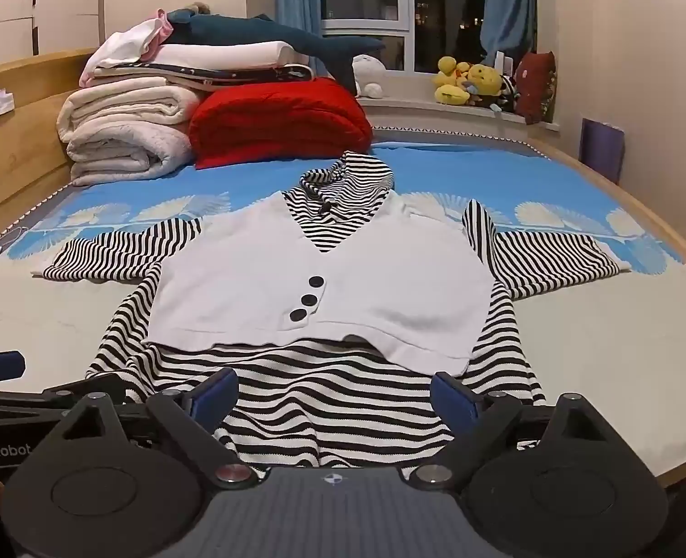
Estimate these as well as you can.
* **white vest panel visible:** 1
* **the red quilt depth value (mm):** 940
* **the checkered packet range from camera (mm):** Not in view
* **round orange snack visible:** 0
